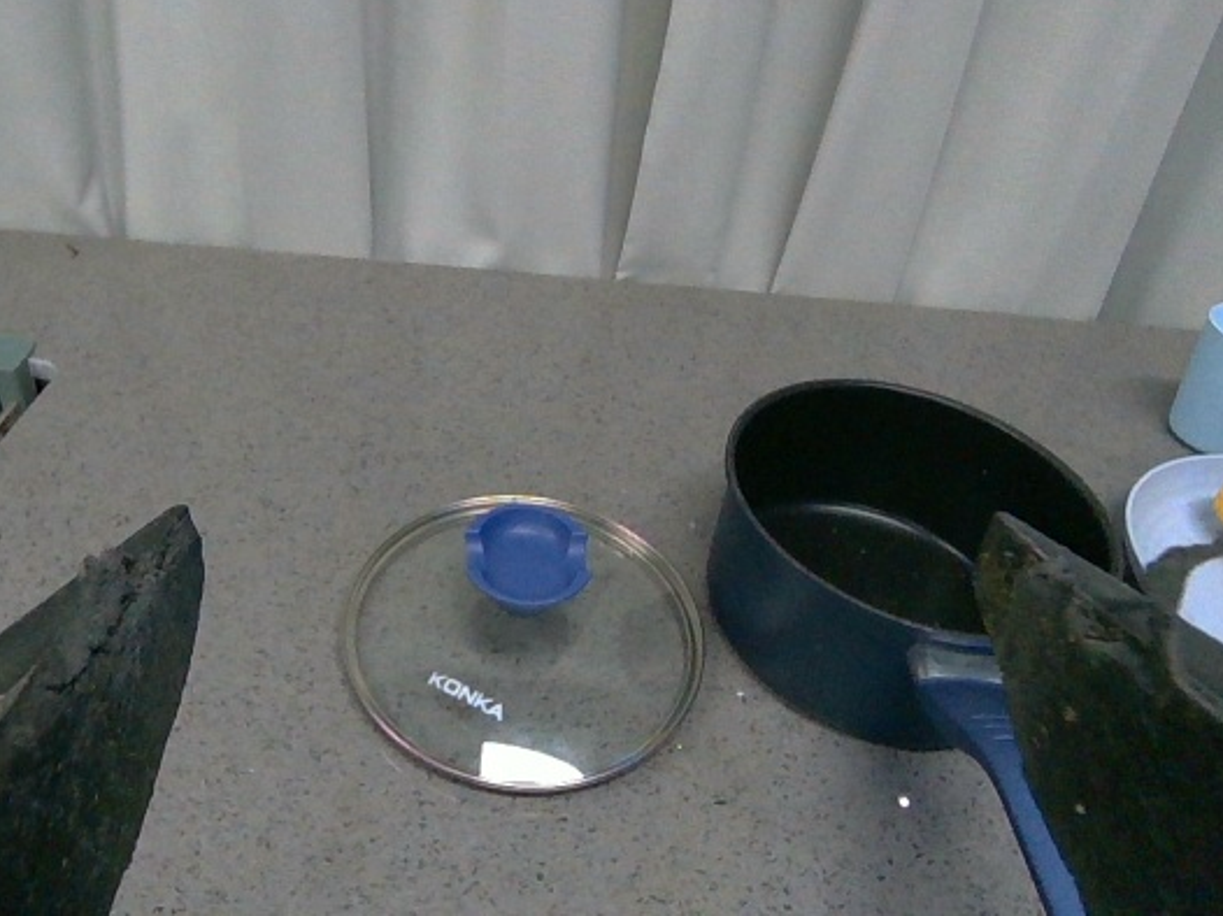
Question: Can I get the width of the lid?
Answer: 168 millimeters

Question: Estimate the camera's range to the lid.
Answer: 435 millimeters

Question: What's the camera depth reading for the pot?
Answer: 502 millimeters

